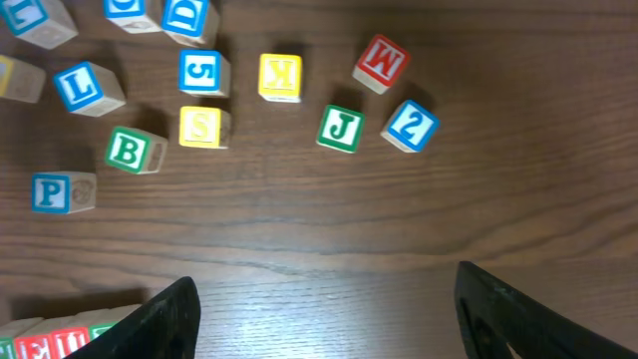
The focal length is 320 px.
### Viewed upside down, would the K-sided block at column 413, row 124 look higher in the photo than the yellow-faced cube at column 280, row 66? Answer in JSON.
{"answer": "yes"}

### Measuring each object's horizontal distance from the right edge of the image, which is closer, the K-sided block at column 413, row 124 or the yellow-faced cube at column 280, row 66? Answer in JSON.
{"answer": "the K-sided block"}

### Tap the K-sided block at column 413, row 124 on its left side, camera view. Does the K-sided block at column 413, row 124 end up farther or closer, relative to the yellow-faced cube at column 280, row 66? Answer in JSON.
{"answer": "farther"}

